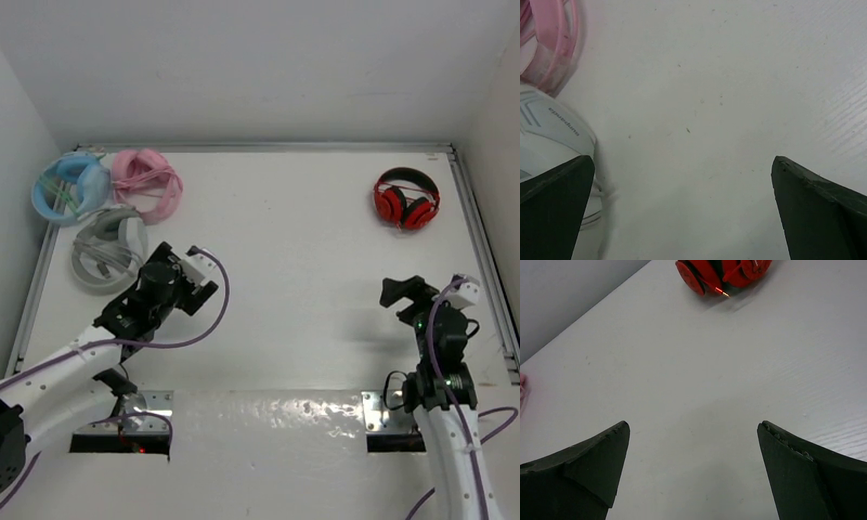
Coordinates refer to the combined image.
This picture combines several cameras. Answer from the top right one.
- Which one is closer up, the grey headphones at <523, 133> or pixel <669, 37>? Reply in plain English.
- Should be the grey headphones at <523, 133>.
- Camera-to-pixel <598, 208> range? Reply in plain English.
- Maybe 10.6 inches.
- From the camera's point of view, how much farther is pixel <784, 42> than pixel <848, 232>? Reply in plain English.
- About 6.4 inches.
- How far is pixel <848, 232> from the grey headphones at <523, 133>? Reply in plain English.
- It's about 9.8 inches.
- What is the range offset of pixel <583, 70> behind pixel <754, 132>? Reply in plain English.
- 3.8 inches, approximately.
